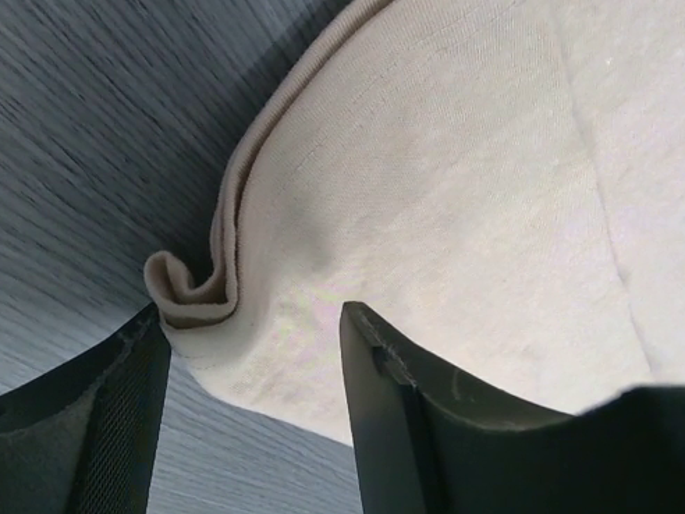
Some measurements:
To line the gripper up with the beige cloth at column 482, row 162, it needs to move 0.067 metres to the right.
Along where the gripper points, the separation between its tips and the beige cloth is 0.041 metres.
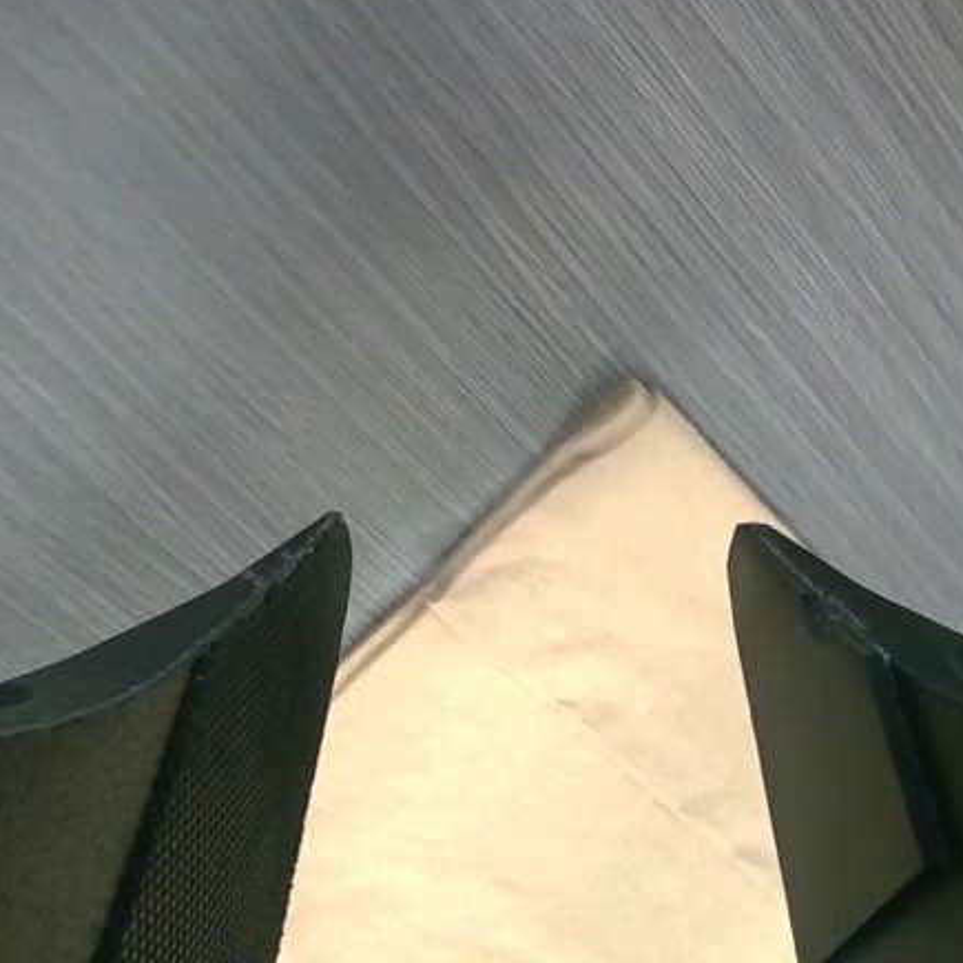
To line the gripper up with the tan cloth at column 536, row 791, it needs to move 0.006 metres to the left.
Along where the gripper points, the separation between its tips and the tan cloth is 0.012 metres.
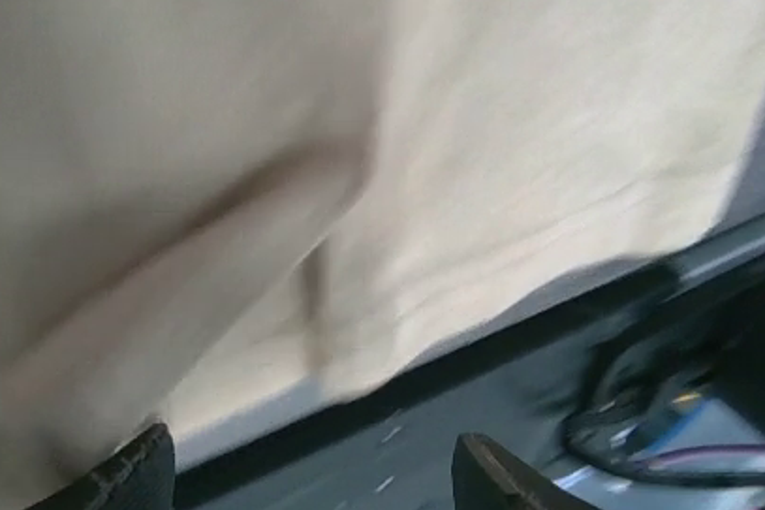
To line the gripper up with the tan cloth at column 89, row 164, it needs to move 0.033 metres to the left.
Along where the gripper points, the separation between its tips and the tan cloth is 0.009 metres.
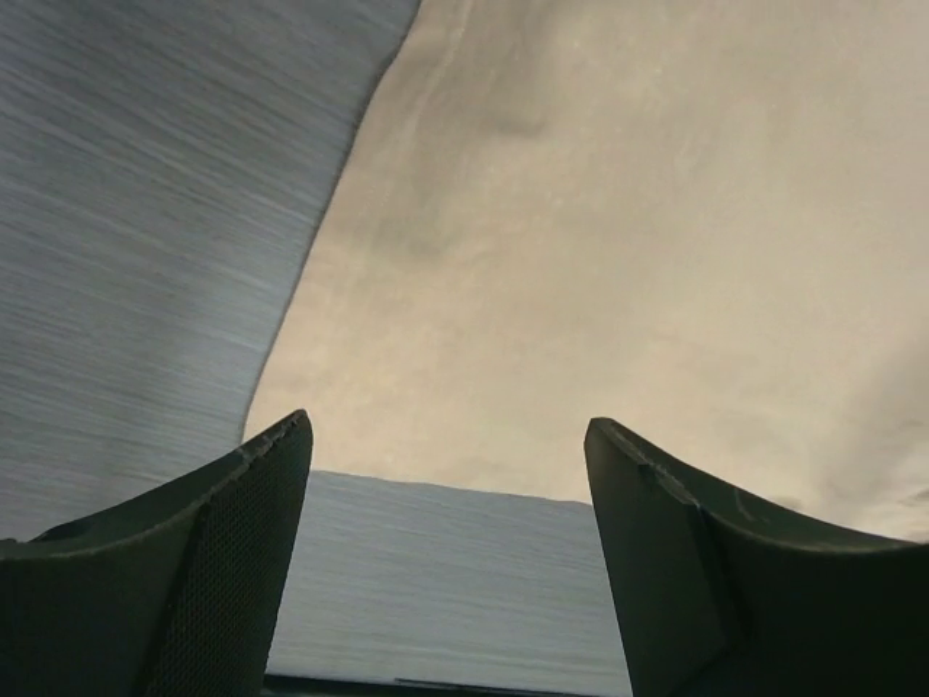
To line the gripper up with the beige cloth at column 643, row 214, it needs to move 0.100 metres to the right.
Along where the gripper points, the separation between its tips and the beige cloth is 0.170 metres.
